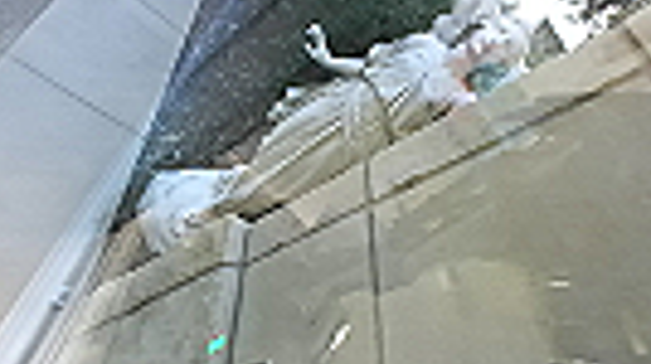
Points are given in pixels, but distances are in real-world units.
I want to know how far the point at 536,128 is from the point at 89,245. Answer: 47 in
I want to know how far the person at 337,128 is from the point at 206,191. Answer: 17 in
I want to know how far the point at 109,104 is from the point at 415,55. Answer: 39 in
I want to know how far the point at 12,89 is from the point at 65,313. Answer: 25 in
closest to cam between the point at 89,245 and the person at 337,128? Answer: The person at 337,128
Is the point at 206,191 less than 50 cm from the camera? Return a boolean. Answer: False
